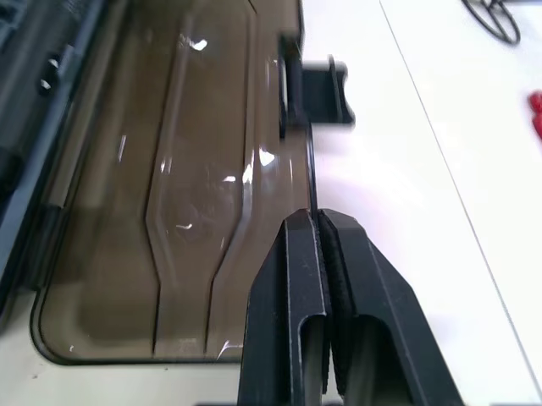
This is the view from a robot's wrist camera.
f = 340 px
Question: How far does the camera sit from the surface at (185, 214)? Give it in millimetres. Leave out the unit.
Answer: 131

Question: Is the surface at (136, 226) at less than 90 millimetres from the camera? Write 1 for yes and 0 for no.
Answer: 0

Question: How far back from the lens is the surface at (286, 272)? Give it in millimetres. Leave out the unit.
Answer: 67

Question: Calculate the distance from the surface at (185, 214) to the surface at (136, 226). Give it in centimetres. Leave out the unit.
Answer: 1.9

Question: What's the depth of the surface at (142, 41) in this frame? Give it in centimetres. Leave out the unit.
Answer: 16.9

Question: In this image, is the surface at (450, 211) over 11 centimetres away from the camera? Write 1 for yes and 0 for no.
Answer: 1

